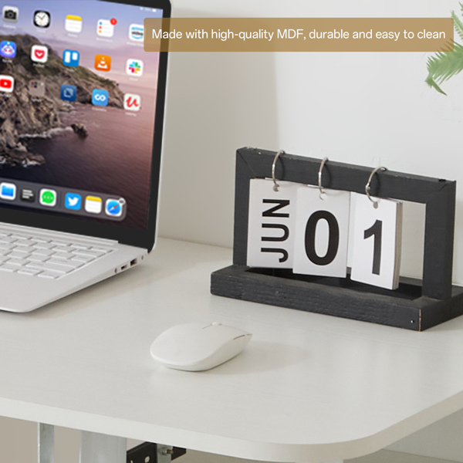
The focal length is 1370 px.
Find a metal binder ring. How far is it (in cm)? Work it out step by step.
Location: (370, 186)
Endpoints: (373, 206), (376, 167)
Apparent size = √((376 - 373)² + (206 - 167)²) = 39 px
True size ≈ 4.3 cm
Depth = focal length × true size / apparent size = 1370 × 4.3 / 39 = 151.1 cm
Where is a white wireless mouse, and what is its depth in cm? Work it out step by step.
Location: (198, 346)
Endpoints: (150, 351), (250, 339)
Apparent size = √((250 - 150)² + (351 - 339)²) = 101 px
True size ≈ 9.7 cm
Depth = focal length × true size / apparent size = 1370 × 9.7 / 101 = 131.6 cm
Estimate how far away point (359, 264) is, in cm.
154.9
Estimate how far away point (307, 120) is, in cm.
171.2
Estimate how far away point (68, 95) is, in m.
1.686
